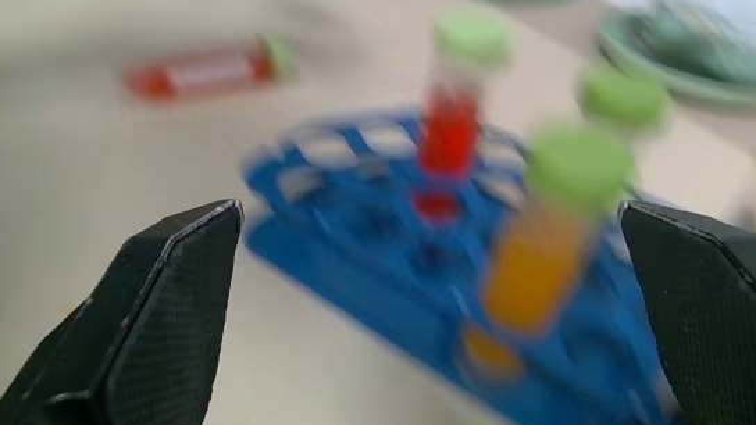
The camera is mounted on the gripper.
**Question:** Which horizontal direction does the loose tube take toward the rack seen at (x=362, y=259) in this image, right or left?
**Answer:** right

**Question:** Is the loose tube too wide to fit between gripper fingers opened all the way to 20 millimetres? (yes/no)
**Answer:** yes

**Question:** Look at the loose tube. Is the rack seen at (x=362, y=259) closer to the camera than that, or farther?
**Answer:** closer

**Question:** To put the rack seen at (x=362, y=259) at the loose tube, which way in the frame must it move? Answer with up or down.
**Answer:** up

